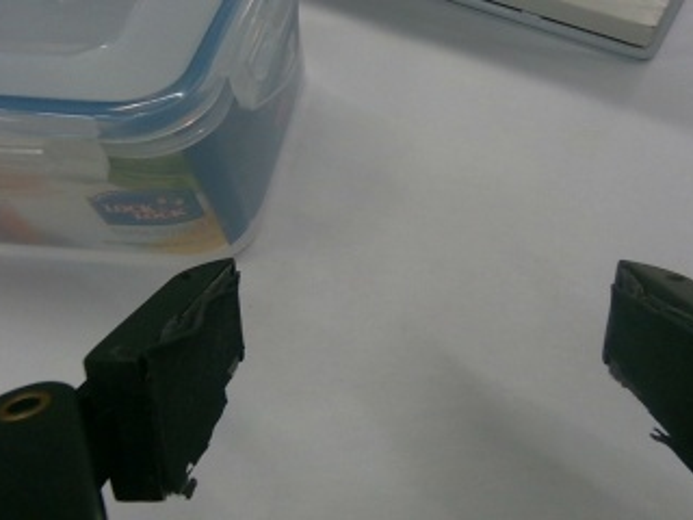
Looking at this photo, what's the depth of the container seen at x=109, y=120, in mm? Digits only.
Answer:
123
Looking at this photo, what's the depth of the spot at pixel x=356, y=98, in mm? Digits only.
Answer:
212
Looking at this photo, what's the depth of the spot at pixel x=490, y=334, in mm? Digits only.
Answer:
150
Looking at this photo, what's the depth of the spot at pixel x=364, y=81, in mm? Digits only.
Answer:
218
Looking at this photo, what's the depth of the spot at pixel x=427, y=466, in mm? Digits only.
Answer:
131
Looking at this photo, what's the depth of the spot at pixel x=434, y=161, in mm? Digits only.
Answer:
190
